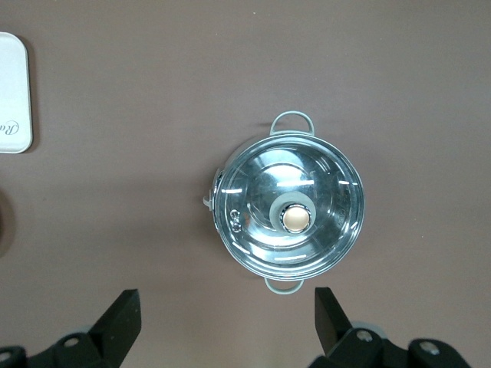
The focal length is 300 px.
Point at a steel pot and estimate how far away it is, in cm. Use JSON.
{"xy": [288, 211], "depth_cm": 41.1}
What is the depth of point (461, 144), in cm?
58.8
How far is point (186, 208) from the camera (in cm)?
59.8
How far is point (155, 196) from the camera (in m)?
0.593
